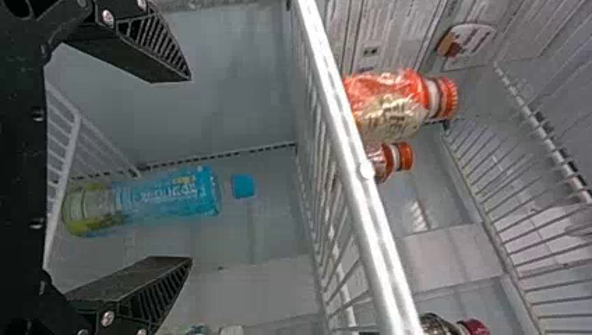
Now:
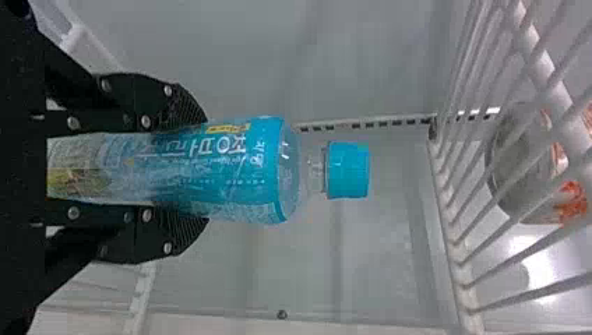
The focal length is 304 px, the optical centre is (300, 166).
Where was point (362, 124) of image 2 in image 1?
[256, 150]
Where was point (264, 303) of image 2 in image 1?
[209, 264]
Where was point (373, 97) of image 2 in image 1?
[259, 135]
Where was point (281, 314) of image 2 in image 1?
[220, 268]
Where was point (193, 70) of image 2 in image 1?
[147, 131]
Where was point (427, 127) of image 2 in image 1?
[293, 148]
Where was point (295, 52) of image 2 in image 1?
[210, 118]
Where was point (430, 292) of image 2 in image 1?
[301, 238]
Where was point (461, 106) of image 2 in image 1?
[302, 140]
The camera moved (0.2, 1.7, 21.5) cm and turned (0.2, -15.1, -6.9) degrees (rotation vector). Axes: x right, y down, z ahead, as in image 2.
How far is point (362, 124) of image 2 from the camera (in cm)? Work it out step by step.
Match in image 1: (256, 150)
Lens distortion: small
Without the rotation = (256, 150) rotated by (-0.2, 15.1, 6.9) degrees = (339, 151)
Disparity in y = 151 − 124 = 27 px
Pixels from centre = 151 − 166 = -15 px
Depth = (focal length × move down − pixels from centre × move ahead) / disparity = (304 × 1.7 − (-15) × 21.5) / 27 = (516.8 − (-322.5)) / 27 = 839.3 / 27 = 31.1 cm
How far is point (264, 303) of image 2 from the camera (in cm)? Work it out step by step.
Match in image 1: (209, 264)
Lens distortion: small
Without the rotation = (209, 264) rotated by (-0.2, 15.1, 6.9) degrees = (281, 254)
Disparity in y = 254 − 303 = -49 px
Pixels from centre = 254 − 166 = 88 px
Depth = (focal length × move down − pixels from centre × move ahead) / disparity = (304 × 1.7 − 88 × 21.5) / (-49) = (516.8 − 1892) / (-49) = -1375.2 / (-49) = 28.1 cm
